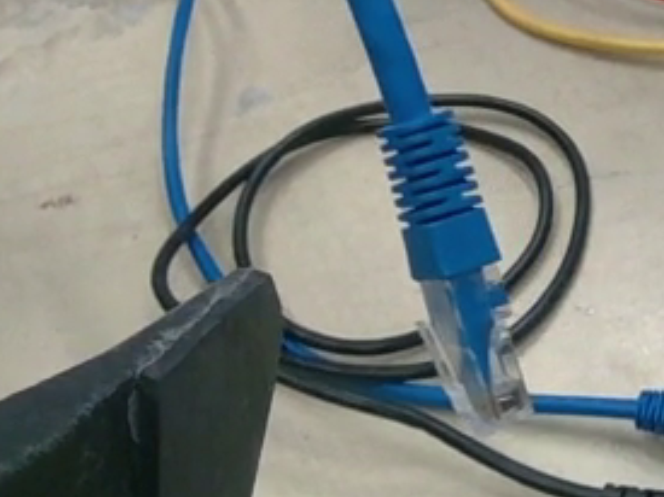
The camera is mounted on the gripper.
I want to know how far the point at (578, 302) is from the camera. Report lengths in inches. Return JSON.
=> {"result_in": 13.3}
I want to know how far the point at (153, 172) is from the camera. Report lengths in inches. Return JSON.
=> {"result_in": 17.6}
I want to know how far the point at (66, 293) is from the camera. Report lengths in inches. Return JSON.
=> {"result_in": 16.3}
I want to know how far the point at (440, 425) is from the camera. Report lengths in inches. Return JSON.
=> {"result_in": 12.1}
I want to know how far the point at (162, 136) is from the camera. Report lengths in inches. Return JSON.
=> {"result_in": 17.2}
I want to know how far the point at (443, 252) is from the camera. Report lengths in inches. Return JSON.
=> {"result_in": 5.3}
